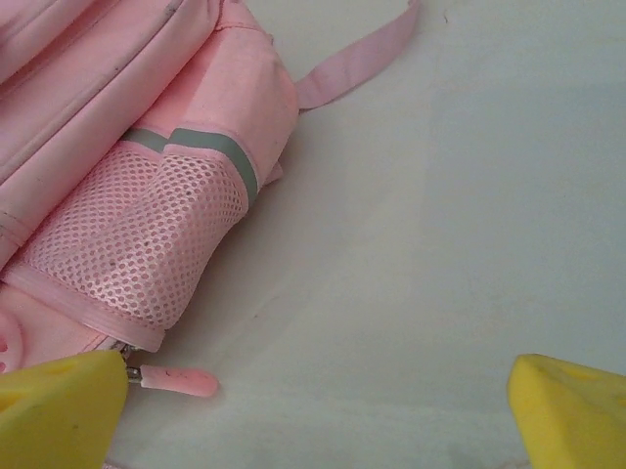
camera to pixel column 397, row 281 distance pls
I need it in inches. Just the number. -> 6.7
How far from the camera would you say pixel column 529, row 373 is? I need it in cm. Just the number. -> 8.6
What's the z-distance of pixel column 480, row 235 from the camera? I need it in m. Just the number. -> 0.178
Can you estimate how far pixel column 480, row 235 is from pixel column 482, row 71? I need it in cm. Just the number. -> 13.7
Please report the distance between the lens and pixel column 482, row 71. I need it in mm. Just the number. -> 253
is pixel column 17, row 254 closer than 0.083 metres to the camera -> no
